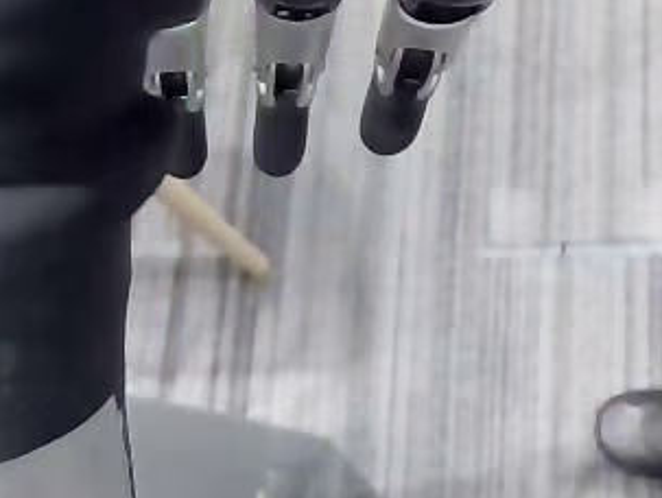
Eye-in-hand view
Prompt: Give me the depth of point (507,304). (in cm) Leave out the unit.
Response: 60.4

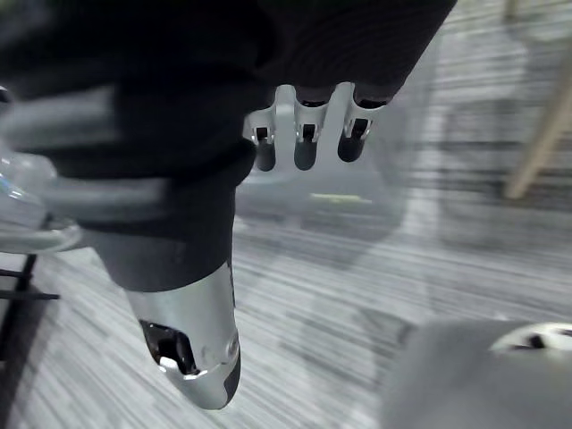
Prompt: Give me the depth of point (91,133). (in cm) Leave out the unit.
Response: 4.5

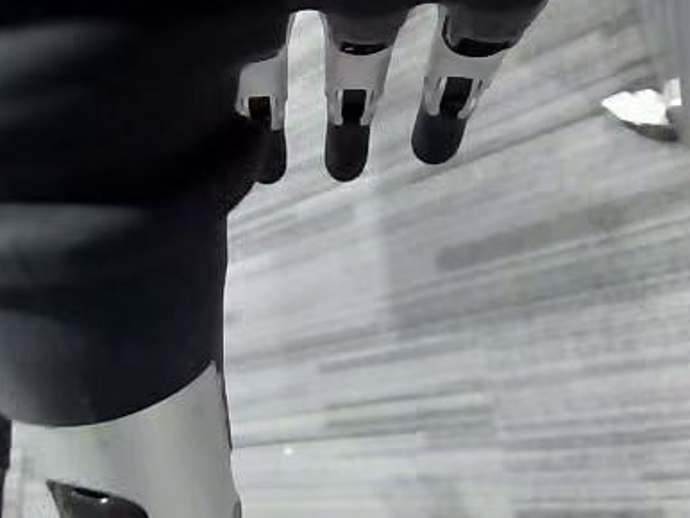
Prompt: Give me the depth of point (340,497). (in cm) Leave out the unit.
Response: 68.0

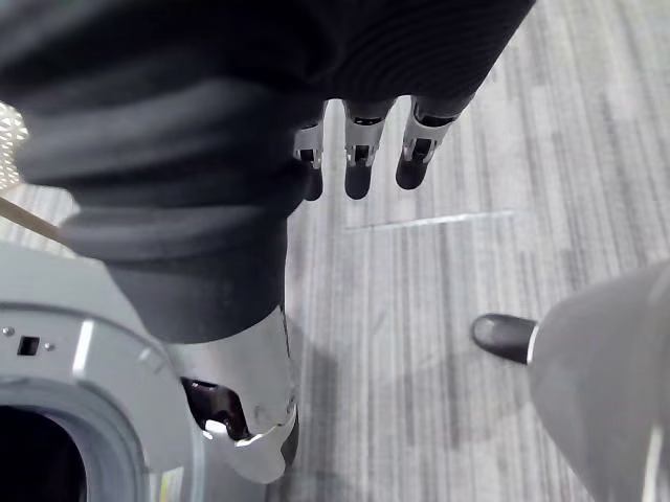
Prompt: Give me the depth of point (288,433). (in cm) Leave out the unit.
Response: 8.8

